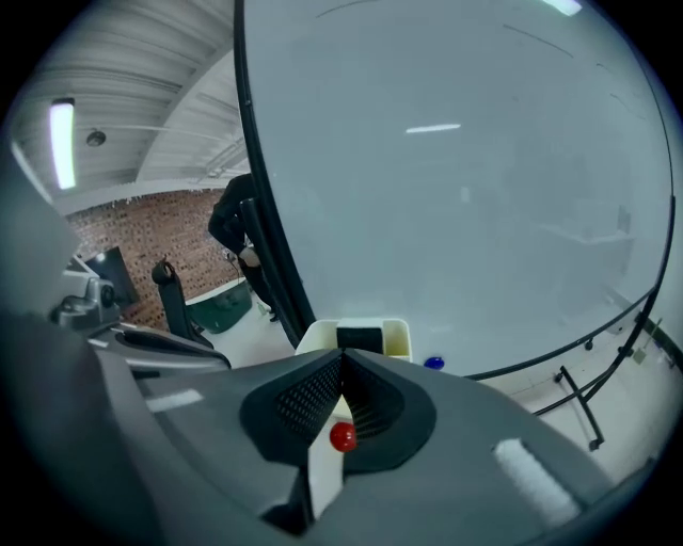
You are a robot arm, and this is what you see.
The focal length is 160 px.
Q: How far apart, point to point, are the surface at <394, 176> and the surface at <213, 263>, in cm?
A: 454.9 centimeters or so.
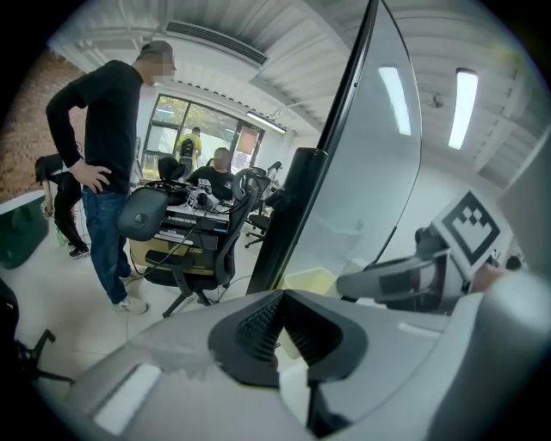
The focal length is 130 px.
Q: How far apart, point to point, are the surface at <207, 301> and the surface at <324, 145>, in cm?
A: 112.2 centimeters or so.
